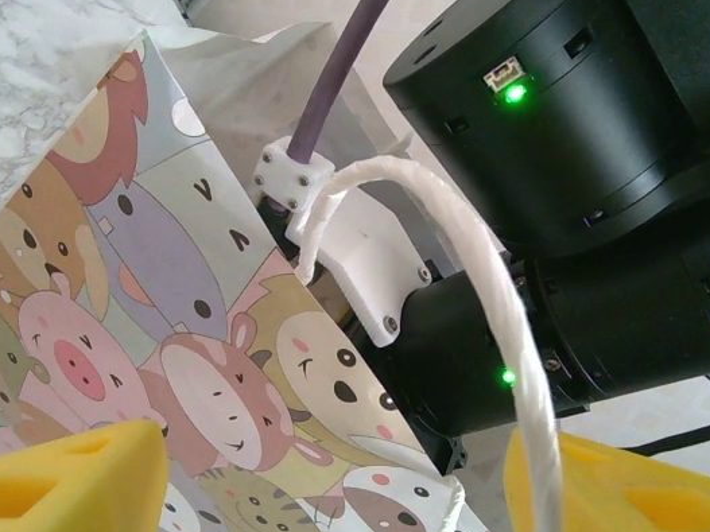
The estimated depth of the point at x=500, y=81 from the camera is 11 cm.
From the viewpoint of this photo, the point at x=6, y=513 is 7 cm away.
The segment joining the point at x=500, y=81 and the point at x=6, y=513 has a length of 11 cm.
